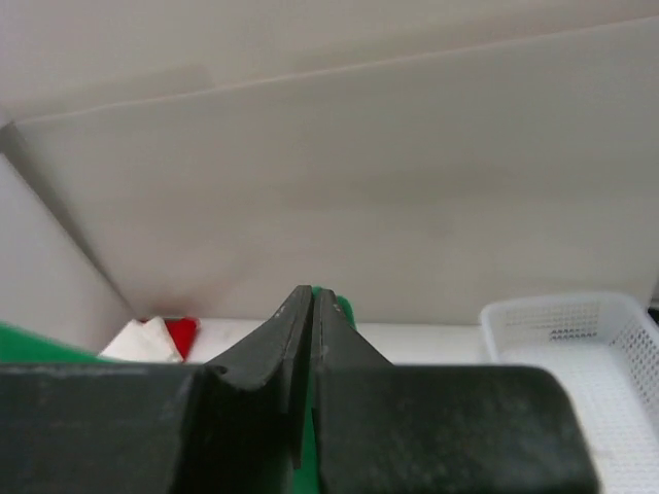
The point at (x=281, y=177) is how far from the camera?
0.705 meters
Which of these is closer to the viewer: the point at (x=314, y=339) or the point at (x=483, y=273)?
the point at (x=314, y=339)
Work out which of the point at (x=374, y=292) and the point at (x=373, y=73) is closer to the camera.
the point at (x=373, y=73)
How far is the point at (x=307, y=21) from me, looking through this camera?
0.539 meters
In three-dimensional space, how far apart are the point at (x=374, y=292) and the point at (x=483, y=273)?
0.218 meters
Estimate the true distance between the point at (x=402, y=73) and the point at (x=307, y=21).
0.147 meters
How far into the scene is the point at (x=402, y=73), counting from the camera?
0.564 meters
